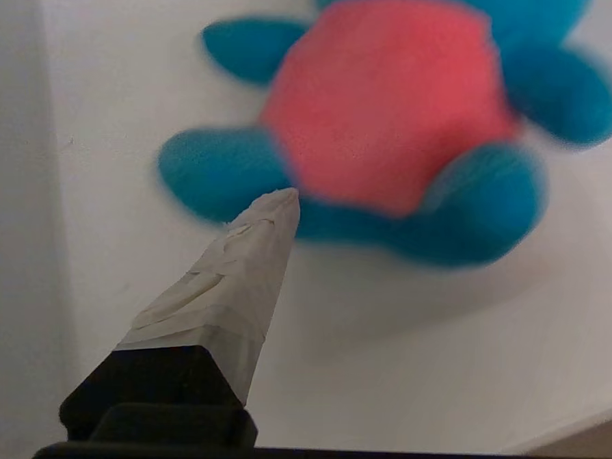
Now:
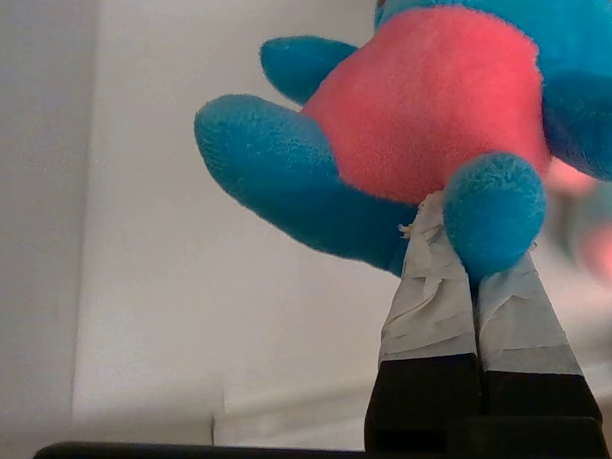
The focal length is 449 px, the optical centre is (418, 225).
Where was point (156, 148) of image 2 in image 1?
[147, 136]
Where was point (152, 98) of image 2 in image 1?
[130, 65]
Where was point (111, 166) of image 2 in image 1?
[93, 177]
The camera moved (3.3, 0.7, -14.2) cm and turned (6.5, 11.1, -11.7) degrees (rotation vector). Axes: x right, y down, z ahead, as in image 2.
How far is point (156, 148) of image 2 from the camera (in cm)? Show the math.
Match in image 1: (147, 136)
Lens distortion: small
Without the rotation = (147, 136) rotated by (-6.5, -11.1, 11.7) degrees = (44, 110)
Shift in x = 44 - 156 = -112 px
Pixels from centre = 44 - 418 = -374 px
Depth = (focal length · move right - pixels from centre · move ahead) / shift = (449 · 3.3 - (-374) · (-14.2)) / (-112) = (1481.7 - 5310.8) / (-112) = -3829.1 / (-112) = 34.2 cm
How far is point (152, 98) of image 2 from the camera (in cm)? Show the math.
Match in image 1: (130, 65)
Lens distortion: small
Without the rotation = (130, 65) rotated by (-6.5, -11.1, 11.7) degrees = (46, 32)
Shift in x = 46 - 152 = -106 px
Pixels from centre = 46 - 418 = -372 px
Depth = (focal length · move right - pixels from centre · move ahead) / shift = (449 · 3.3 - (-372) · (-14.2)) / (-106) = (1481.7 - 5282.4) / (-106) = -3800.7 / (-106) = 35.9 cm
